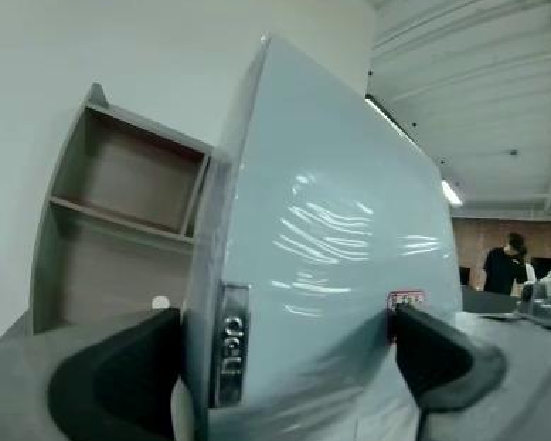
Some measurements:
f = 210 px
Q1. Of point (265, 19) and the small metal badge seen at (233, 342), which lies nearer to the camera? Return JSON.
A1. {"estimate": "small metal badge seen at (233, 342)"}

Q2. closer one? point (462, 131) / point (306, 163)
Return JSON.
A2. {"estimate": "point (306, 163)"}

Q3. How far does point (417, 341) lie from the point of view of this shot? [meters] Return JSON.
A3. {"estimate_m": 0.078}

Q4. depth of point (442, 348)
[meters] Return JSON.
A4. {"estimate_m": 0.060}

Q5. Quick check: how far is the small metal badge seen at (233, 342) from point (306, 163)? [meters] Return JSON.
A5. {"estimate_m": 0.080}

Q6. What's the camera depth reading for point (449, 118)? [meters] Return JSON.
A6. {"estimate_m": 1.951}

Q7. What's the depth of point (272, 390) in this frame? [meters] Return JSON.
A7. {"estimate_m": 0.072}

